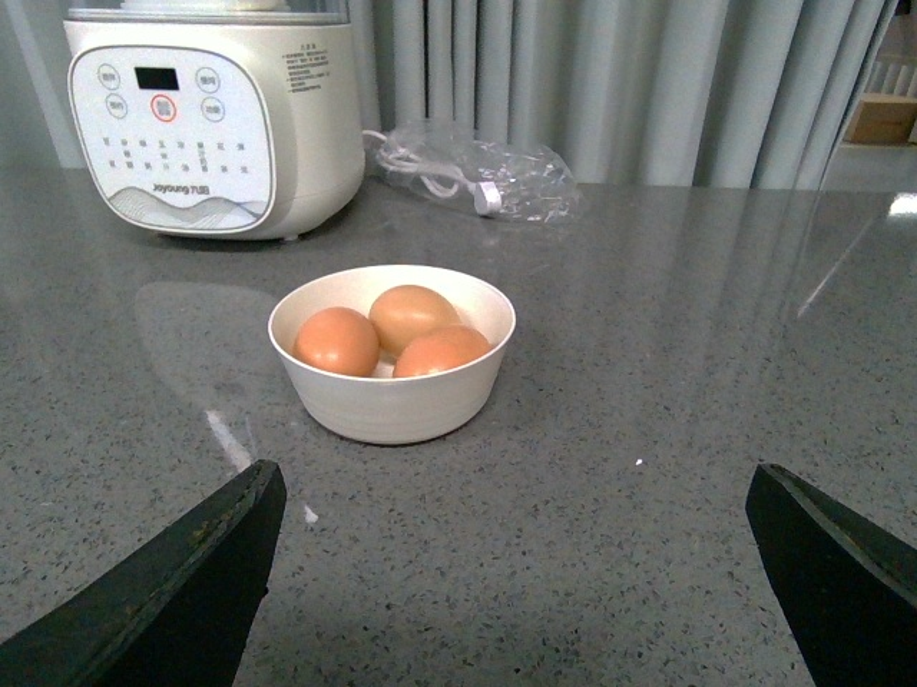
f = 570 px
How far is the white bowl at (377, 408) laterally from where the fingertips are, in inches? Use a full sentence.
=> Compared with the fingertips, the white bowl at (377, 408) sits off to the side by 1.7 inches left.
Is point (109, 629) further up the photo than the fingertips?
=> No.
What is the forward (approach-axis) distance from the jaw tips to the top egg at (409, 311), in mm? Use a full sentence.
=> The forward offset of the top egg at (409, 311) from the gripper's fingertips along the approach axis is 190 millimetres.
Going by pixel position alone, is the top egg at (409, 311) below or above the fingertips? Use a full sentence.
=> In the image, the top egg at (409, 311) is above the fingertips.
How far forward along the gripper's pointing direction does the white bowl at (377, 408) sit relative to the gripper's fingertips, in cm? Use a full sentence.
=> The gripper's remaining advance to be level with the white bowl at (377, 408) is 12.2 centimetres.
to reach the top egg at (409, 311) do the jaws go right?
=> No
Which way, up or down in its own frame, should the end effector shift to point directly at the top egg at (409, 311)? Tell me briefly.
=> It's down in the gripper's frame.
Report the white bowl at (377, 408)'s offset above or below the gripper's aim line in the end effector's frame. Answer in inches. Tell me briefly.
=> Move the gripper 2.9 inches down.
